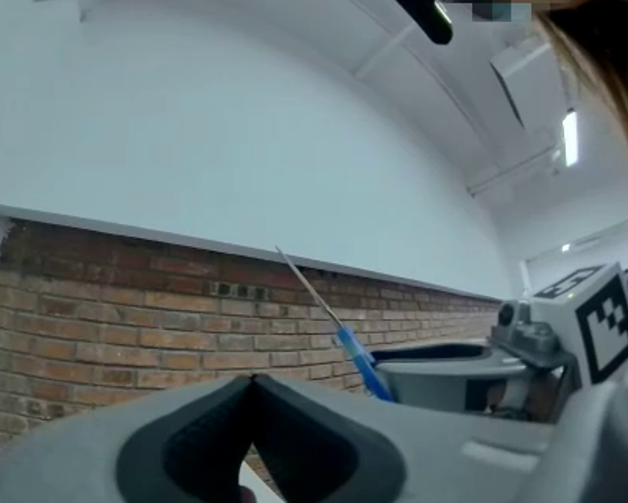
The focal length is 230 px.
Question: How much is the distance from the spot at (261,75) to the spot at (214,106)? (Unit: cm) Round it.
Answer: 44 centimeters

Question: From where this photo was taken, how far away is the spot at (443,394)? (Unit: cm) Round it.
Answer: 13 centimeters

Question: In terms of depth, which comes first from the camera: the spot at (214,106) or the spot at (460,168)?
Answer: the spot at (214,106)

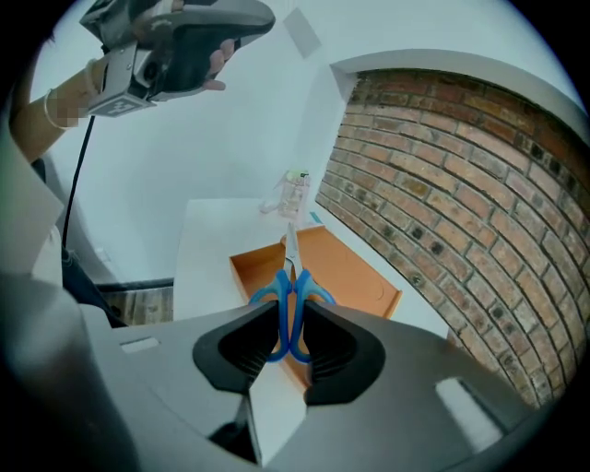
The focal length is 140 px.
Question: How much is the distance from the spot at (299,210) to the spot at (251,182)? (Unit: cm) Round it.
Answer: 25 centimeters

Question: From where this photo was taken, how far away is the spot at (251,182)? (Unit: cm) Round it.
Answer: 56 centimeters

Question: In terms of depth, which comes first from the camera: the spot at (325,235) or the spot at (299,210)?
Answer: the spot at (325,235)

